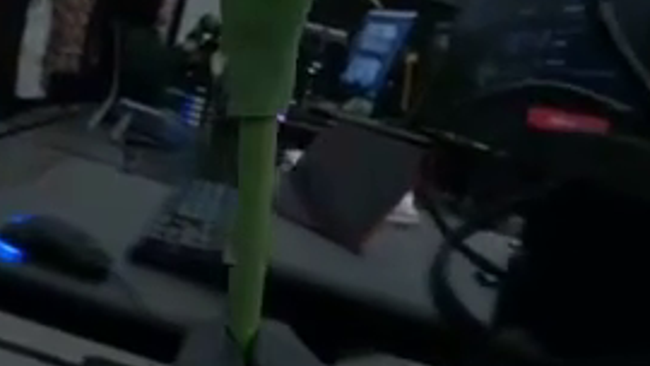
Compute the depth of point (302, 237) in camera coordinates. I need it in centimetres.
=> Approx. 93.5 centimetres.
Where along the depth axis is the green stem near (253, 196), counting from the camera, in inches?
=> Approx. 4.3 inches.
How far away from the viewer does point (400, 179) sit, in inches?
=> Approx. 36.8 inches.
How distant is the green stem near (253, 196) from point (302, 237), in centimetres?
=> Approx. 82.9 centimetres.
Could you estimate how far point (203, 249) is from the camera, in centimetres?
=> Approx. 82.4 centimetres.
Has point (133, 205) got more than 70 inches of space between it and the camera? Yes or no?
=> No.
